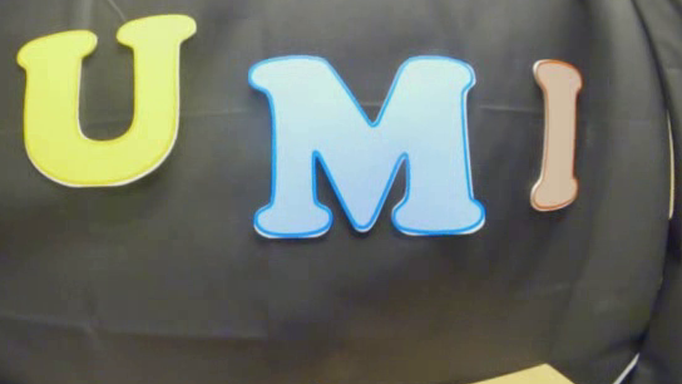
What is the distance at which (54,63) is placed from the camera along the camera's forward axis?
592 millimetres

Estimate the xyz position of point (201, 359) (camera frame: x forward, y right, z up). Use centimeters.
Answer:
(64.3, -23.9, -35.2)

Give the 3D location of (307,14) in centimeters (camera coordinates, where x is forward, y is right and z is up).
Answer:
(65.9, -3.6, 36.0)

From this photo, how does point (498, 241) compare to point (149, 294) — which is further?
point (498, 241)

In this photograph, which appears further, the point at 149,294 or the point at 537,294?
the point at 537,294

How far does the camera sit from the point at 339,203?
675 mm

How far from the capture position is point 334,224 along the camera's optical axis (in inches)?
26.60

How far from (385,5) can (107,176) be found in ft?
2.063

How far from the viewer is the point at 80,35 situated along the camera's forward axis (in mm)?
602

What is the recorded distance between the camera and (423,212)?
2.296 feet

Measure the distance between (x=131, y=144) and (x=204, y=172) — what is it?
0.147 metres

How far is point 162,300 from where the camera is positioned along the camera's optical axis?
2.050ft

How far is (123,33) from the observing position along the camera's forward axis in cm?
61.7

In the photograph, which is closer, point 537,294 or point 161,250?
point 161,250

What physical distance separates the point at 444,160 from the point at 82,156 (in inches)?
25.55

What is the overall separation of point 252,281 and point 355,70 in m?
0.451

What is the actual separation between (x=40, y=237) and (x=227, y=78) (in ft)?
1.584

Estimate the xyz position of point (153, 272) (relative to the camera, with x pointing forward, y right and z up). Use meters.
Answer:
(0.621, -0.318, -0.160)

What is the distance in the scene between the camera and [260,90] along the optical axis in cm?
65.0

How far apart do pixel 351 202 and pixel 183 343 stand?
41.3 cm

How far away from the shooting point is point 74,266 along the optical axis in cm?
59.2
